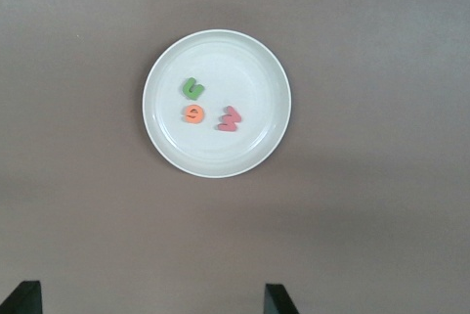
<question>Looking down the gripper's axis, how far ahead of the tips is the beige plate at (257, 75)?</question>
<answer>Something like 36.0 cm.</answer>
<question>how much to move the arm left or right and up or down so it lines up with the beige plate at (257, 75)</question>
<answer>Approximately 11.7 cm to the right and 12.4 cm up.</answer>
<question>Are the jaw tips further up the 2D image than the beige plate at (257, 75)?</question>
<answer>No.</answer>
